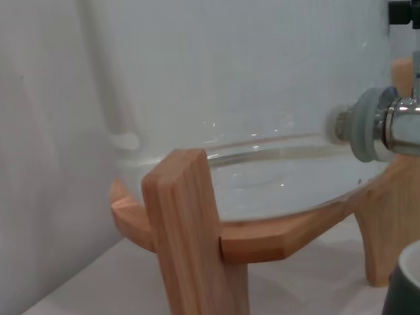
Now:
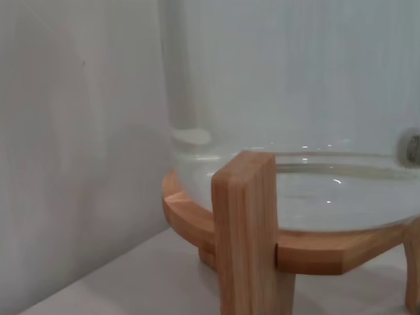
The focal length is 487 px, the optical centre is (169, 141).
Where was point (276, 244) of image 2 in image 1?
[220, 238]
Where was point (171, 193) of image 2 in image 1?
[118, 199]
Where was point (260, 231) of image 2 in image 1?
[198, 227]
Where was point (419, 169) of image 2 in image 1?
[348, 144]
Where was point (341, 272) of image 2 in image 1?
[284, 256]
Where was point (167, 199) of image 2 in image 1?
[113, 205]
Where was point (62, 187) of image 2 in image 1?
[15, 206]
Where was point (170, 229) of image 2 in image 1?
hidden
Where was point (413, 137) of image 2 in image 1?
[340, 114]
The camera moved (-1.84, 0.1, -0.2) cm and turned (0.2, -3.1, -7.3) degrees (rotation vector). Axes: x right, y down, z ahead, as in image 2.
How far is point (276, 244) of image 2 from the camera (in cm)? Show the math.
Same point in image 1: (220, 238)
Lens distortion: small
With the camera's turn undone = (220, 238) rotated by (-0.2, 3.1, 7.3) degrees = (234, 248)
Disparity in x = 234 - 276 = -42 px
Pixels from centre = 234 - 169 = 65 px
Depth = (focal length * move right - pixels from centre * move ahead) / disparity = (487 * (-1.84) - 65 * (-0.2)) / (-42) = (-896.08 - (-13)) / (-42) = -883.08 / (-42) = 21.0 cm
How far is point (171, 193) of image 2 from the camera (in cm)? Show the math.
Same point in image 1: (118, 199)
Lens distortion: small
With the camera's turn undone = (118, 199) rotated by (-0.2, 3.1, 7.3) degrees = (137, 195)
Disparity in x = 137 - 171 = -34 px
Pixels from centre = 137 - 169 = -32 px
Depth = (focal length * move right - pixels from centre * move ahead) / disparity = (487 * (-1.84) - (-32) * (-0.2)) / (-34) = (-896.08 - 6.4) / (-34) = -902.48 / (-34) = 26.5 cm
